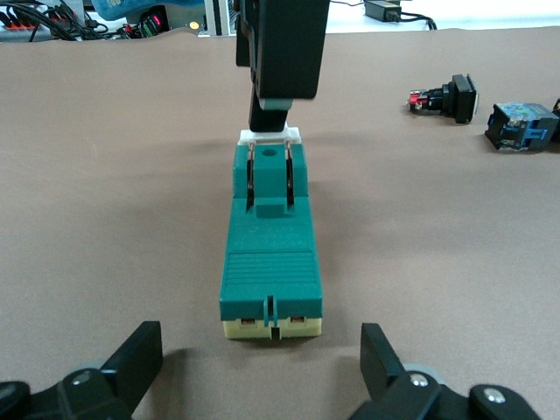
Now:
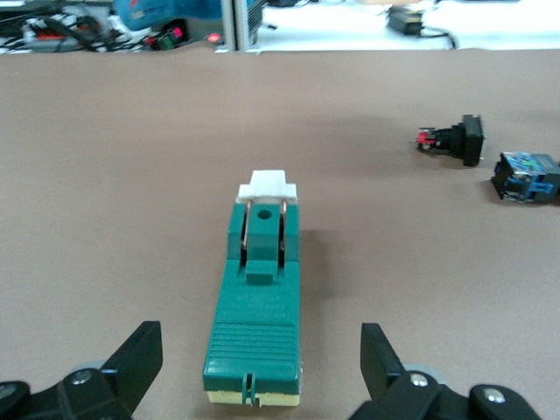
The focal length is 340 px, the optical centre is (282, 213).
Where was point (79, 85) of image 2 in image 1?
[57, 69]
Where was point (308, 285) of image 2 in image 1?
[316, 229]
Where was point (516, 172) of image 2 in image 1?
[511, 120]
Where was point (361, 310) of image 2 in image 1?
[374, 248]
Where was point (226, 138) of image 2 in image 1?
[216, 108]
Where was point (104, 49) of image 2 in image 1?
[81, 38]
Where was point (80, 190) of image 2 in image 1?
[66, 158]
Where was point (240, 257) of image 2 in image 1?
[247, 197]
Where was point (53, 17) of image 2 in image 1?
[24, 5]
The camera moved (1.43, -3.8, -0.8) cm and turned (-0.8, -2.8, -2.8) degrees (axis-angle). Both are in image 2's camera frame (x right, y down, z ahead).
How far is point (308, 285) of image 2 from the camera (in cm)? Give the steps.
Match in image 1: (316, 229)
Lens distortion: small
Corrected for the turn = (316, 229) rotated by (0.8, 2.8, 2.8) degrees = (332, 226)
Disparity in y = 226 - 285 = -59 px
Pixels from centre = 226 - 213 = 13 px
Depth = (focal length × move down - pixels from centre × move ahead) / disparity = (340 × (-3.8) - 13 × (-0.8)) / (-59) = (-1292 - (-10.4)) / (-59) = -1281.6 / (-59) = 21.7 cm
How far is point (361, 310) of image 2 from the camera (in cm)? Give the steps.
Match in image 1: (374, 248)
Lens distortion: small
Corrected for the turn = (374, 248) rotated by (0.8, 2.8, 2.8) degrees = (390, 249)
Disparity in y = 249 - 310 = -61 px
Pixels from centre = 249 - 213 = 36 px
Depth = (focal length × move down - pixels from centre × move ahead) / disparity = (340 × (-3.8) - 36 × (-0.8)) / (-61) = (-1292 - (-28.8)) / (-61) = -1263.2 / (-61) = 20.7 cm
